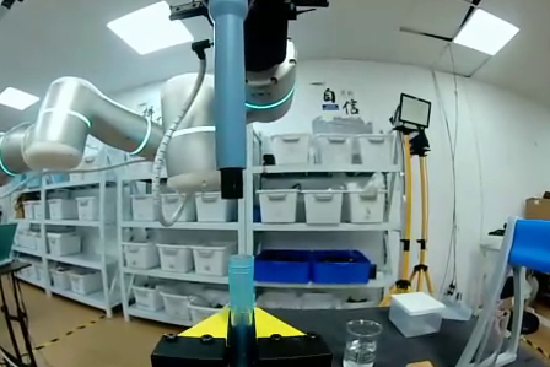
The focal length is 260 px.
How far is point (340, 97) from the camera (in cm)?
222.2
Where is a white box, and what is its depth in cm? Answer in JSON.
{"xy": [278, 203], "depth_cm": 178.9}
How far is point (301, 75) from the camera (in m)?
2.312
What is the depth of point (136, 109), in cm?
275.1
